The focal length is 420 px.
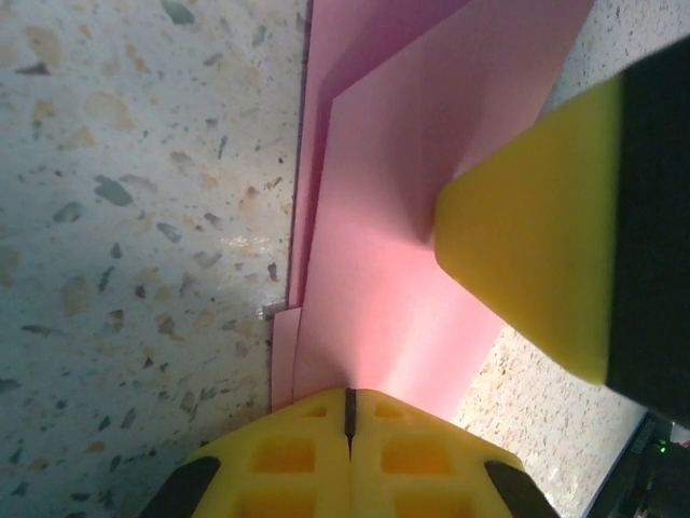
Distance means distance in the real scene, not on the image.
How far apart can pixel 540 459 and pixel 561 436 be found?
0.078 feet

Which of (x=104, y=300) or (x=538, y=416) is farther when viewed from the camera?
(x=538, y=416)

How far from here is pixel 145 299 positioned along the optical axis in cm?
6.2

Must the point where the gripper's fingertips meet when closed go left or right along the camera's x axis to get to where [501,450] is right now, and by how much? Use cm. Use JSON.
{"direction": "right", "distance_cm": 2.4}

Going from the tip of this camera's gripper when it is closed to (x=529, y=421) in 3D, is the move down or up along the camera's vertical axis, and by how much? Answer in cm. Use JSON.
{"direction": "down", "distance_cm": 3.5}

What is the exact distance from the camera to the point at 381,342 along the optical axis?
96 millimetres

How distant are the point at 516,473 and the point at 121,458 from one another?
6.0cm

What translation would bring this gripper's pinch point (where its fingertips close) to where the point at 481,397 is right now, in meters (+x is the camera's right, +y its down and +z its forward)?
(0.045, 0.013, 0.050)

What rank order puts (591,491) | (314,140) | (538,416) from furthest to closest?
(591,491) > (538,416) > (314,140)

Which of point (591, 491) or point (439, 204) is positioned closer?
point (439, 204)

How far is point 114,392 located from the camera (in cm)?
6.2

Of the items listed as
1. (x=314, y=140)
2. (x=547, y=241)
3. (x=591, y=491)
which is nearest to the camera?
(x=547, y=241)

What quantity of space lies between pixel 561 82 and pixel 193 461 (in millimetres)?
151

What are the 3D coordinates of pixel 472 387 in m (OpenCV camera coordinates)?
(0.042, 0.042, 0.137)

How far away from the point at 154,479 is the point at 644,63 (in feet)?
0.29

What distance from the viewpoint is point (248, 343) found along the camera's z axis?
0.08m

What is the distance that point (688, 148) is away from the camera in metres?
0.04

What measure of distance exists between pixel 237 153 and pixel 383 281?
41mm

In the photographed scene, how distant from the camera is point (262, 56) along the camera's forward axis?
0.07m

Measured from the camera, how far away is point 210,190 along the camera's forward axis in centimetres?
6.6

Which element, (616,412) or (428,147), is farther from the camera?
(616,412)

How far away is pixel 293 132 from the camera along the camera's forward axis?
0.243 ft

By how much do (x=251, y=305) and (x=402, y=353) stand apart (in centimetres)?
4.4

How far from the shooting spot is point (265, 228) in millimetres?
74

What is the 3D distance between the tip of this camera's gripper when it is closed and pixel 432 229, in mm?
45

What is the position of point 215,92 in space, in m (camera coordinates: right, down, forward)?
(-0.020, -0.025, 0.063)

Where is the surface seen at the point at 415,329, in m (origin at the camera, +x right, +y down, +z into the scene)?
(0.017, 0.018, 0.104)
